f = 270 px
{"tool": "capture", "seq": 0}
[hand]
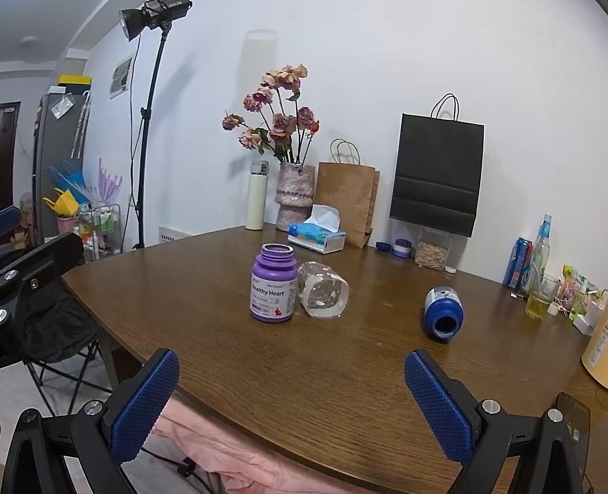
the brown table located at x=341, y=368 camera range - 28cm
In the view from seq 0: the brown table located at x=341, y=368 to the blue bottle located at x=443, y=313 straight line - 17cm
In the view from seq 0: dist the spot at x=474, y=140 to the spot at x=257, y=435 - 79cm
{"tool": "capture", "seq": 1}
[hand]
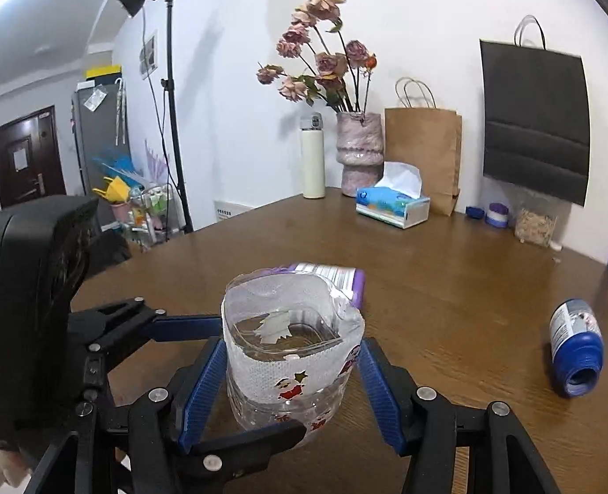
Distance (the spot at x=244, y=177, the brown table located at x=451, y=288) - 105cm
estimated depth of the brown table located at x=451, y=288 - 32cm
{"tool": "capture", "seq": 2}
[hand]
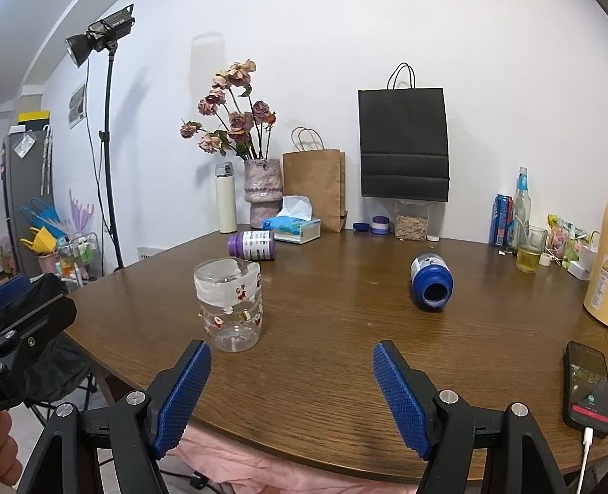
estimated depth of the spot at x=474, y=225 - 76cm
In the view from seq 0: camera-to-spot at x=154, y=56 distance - 126cm
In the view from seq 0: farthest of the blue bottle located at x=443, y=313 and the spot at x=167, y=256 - the spot at x=167, y=256
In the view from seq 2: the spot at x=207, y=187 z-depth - 108cm
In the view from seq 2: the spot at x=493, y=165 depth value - 68cm
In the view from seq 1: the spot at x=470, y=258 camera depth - 40cm
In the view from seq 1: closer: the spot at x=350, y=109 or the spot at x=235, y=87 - the spot at x=350, y=109
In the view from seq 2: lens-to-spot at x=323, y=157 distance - 83cm
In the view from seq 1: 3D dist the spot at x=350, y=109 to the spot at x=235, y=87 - 65cm
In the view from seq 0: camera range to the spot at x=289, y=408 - 21cm
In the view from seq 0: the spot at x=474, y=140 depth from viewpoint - 59cm
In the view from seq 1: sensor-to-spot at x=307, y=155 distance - 69cm
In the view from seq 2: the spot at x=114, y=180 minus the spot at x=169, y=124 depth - 24cm
